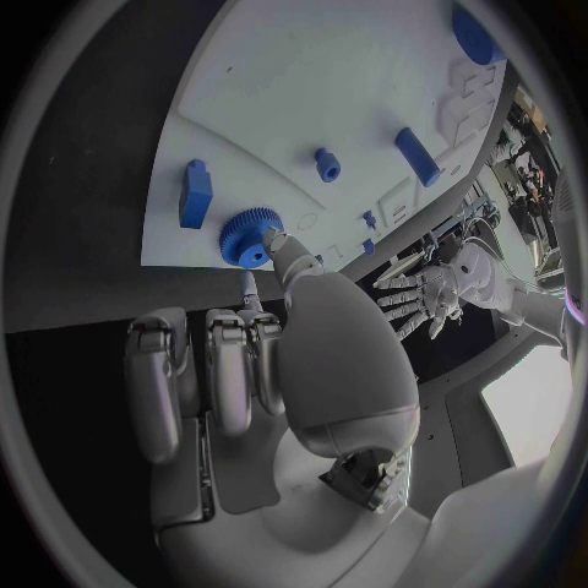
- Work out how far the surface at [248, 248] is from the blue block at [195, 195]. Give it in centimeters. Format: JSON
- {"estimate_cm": 6.4}
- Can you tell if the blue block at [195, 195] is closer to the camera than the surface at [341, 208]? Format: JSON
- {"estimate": true}
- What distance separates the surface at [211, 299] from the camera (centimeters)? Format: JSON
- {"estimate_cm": 23.2}
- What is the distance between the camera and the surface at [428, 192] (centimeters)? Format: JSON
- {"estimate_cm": 20.0}
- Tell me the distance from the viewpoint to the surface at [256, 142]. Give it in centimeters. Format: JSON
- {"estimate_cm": 6.5}
